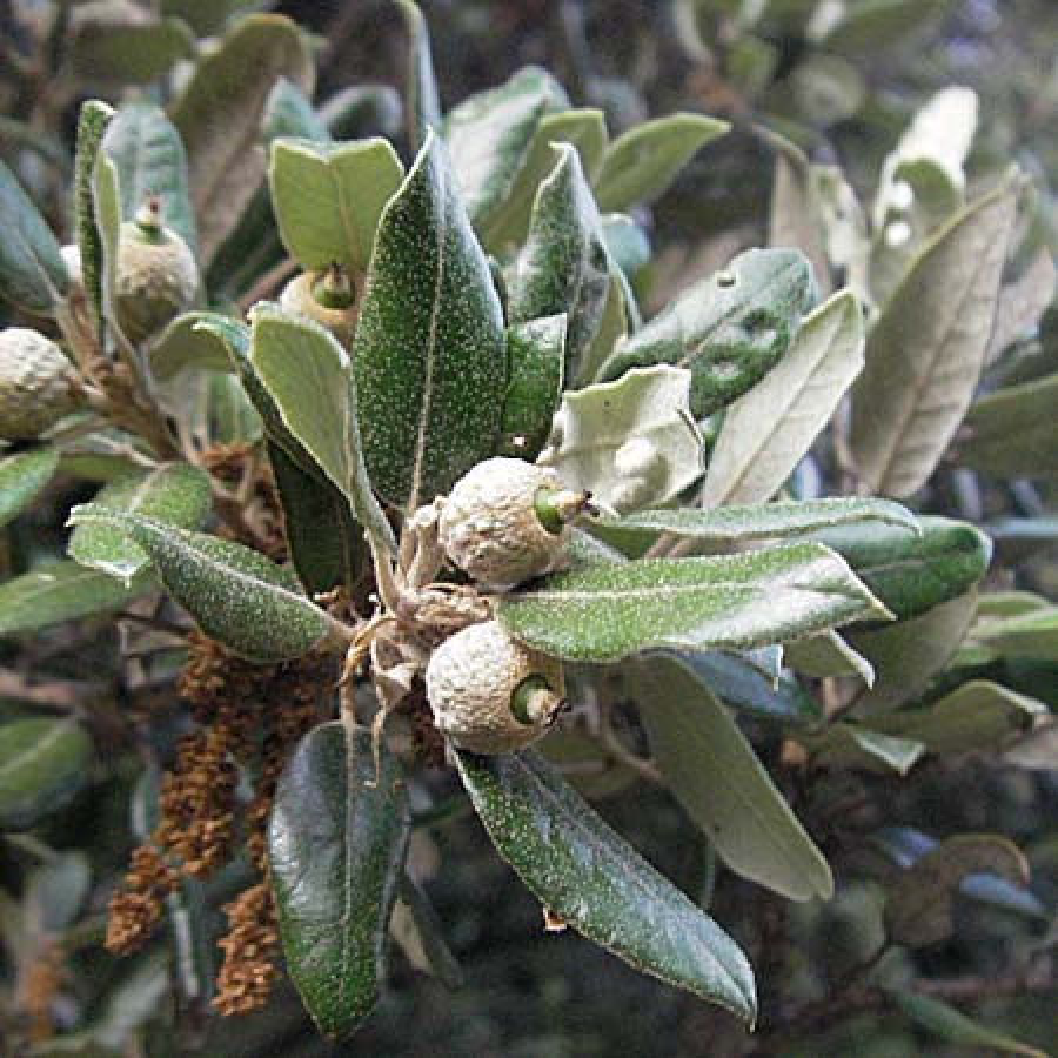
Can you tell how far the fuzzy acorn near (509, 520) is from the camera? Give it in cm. 22.0cm
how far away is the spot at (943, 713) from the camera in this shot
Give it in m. 0.296m
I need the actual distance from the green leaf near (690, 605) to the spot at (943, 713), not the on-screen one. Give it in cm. 10.2cm
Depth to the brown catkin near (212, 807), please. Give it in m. 0.262m
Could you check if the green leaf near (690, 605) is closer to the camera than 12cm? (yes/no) No
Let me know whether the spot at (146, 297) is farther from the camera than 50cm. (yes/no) No
